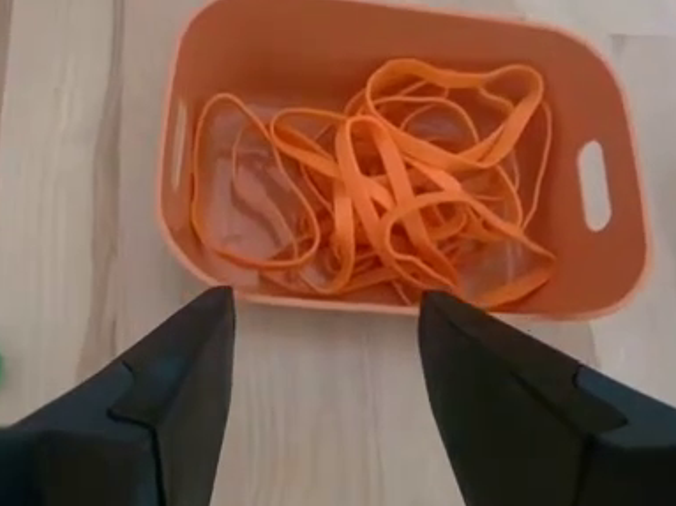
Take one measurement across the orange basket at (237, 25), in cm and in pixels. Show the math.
Physical size: about 11.0 cm
Edges: (395, 311), (420, 9)
Size in pixels = sqrt((420 - 395)^2 + (311 - 9)^2) = 303 px
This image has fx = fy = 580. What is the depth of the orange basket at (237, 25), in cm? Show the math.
Depth = focal length * physical size / size in pixels = 580 * 11.0 / 303 = 21.1 cm
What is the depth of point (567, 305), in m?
0.19
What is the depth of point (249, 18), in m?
0.20
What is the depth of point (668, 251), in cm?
24.7
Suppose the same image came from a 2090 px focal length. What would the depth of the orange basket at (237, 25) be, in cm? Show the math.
Depth = focal length * physical size / size in pixels = 2090 * 11.0 / 303 = 75.9 cm
